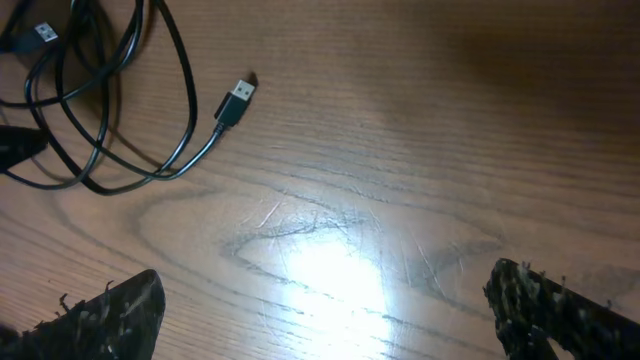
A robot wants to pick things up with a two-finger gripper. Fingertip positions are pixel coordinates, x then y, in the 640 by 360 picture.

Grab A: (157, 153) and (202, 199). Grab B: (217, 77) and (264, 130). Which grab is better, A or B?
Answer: B

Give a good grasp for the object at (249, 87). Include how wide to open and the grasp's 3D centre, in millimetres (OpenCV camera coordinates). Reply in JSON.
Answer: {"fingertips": [[217, 84], [256, 132]], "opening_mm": 45, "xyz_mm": [-56, -50, 228]}

